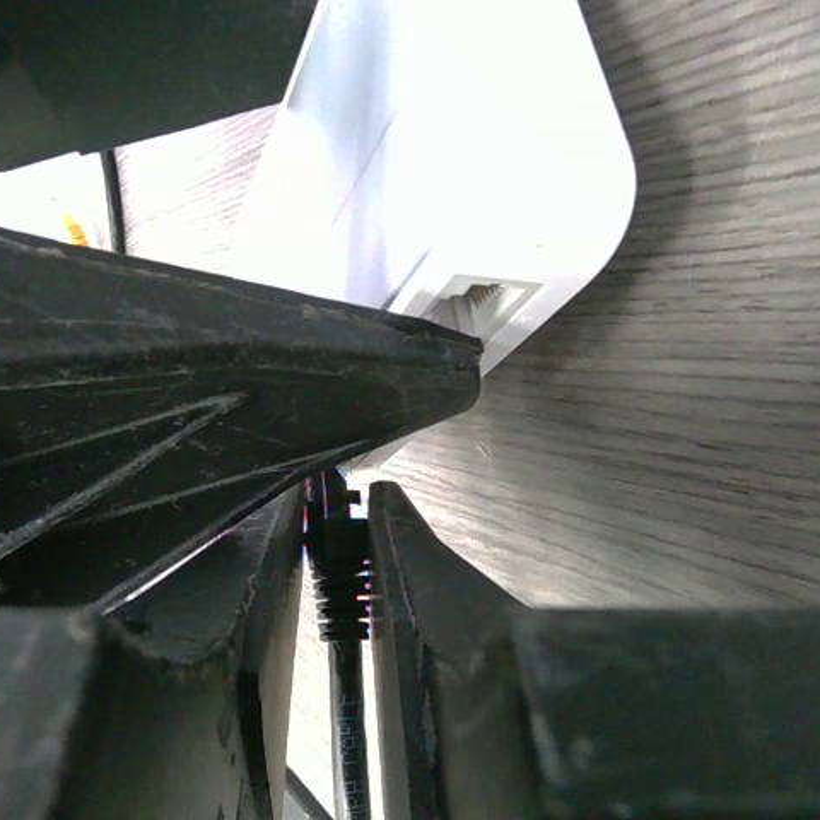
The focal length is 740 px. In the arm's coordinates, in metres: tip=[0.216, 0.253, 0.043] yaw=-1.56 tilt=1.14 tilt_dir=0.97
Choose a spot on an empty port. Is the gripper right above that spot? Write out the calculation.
Empty port: pixel (484, 303)
Where the gripper would land: (457, 467)
Offset right in the picture ≈ 0.041 m
Offset up in the picture ≈ 0.046 m
Picture right, in the arm's axes = (cos(yaw), sin(yaw)) = (cos(-1.56), sin(-1.56)) = (0.011, -1.000)
Picture up, in the arm's axes = (-sin(yaw), cos(yaw)) = (1.000, 0.011)
Move = offset right × picture right + offset up × picture up = 0.041 × (0.011, -1.000) + 0.046 × (1.000, 0.011) = (0.046, -0.040) m
Goal = tip + move = (0.216, 0.253) + (0.046, -0.040) = (0.262, 0.213) m
Length of the move = √(0.046² + (-0.040)²) = 0.061 m
Lined up (within 0.02 m)? 0.061 ≥ 0.02, so no
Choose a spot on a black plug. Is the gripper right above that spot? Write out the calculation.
Black plug: pixel (335, 561)
Where the gripper would land: (457, 467)
Offset right in the picture ≈ 0.021 m, after correcting for the viewing angle (in raw pixels, the point is left of the landing spot)
Offset up in the picture ≈ -0.001 m
Picture right, in the arm's axes = (cos(yaw), sin(yaw)) = (cos(-1.56), sin(-1.56)) = (0.011, -1.000)
Picture up, in the arm's axes = (-sin(yaw), cos(yaw)) = (1.000, 0.011)
Move = offset right × picture right + offset up × picture up = 0.021 × (0.011, -1.000) + (-0.001) × (1.000, 0.011) = (-0.001, -0.021) m
Goal = tip + move = (0.216, 0.253) + (-0.001, -0.021) = (0.215, 0.232) m
Length of the move = √((-0.001)² + (-0.021)²) = 0.021 m
Lined up (within 0.02 m)? 0.021 ≥ 0.02, so no
